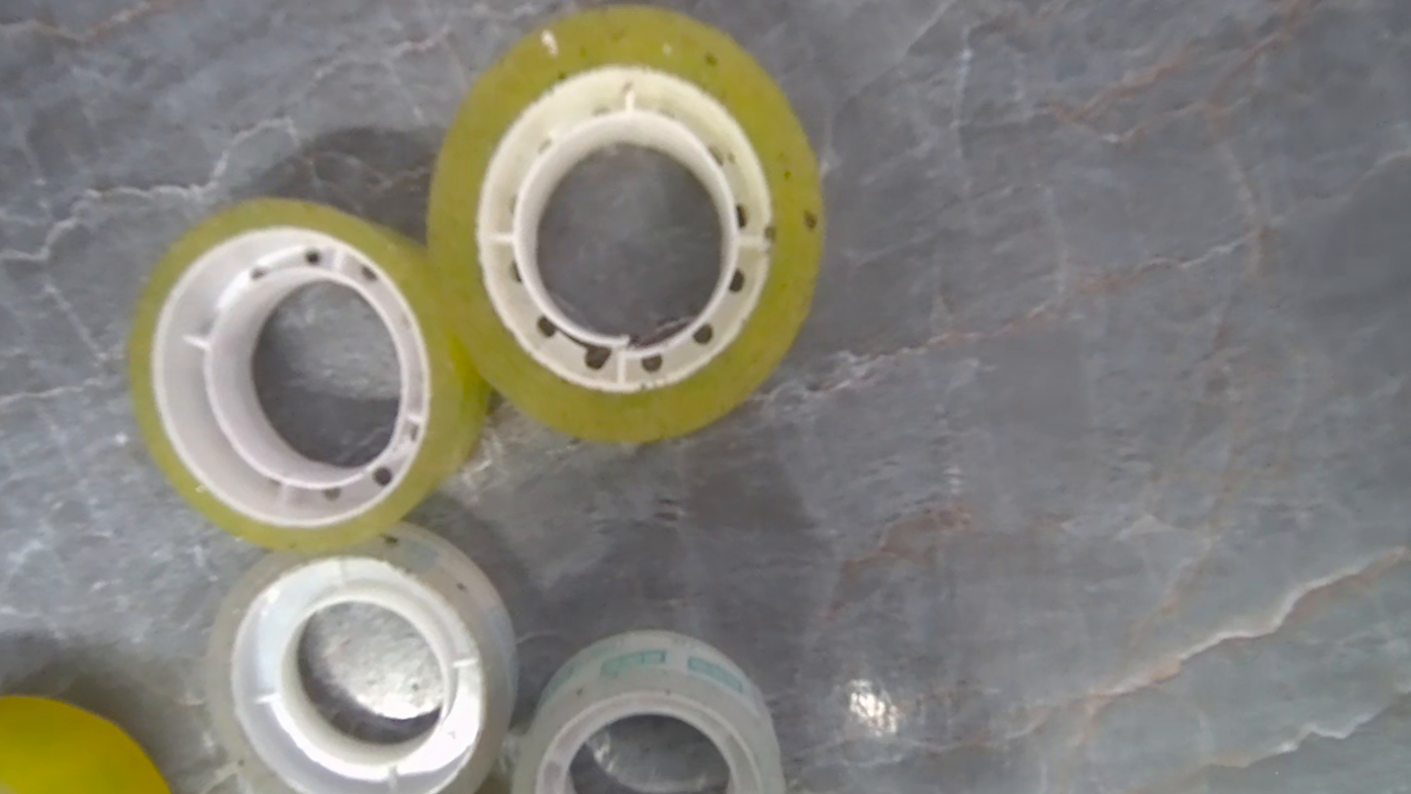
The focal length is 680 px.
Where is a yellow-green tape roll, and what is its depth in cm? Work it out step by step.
Pixel: (619, 77)
Edge pixels: (454, 322), (799, 126)
Apparent size = sqrt((799 - 454)^2 + (322 - 126)^2) = 397 px
Real size: about 4.8 cm
Depth = focal length * real size / apparent size = 680 * 4.8 / 397 = 8.2 cm
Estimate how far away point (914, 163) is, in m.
0.10
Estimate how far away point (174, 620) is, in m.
0.11
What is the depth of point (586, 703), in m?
0.10
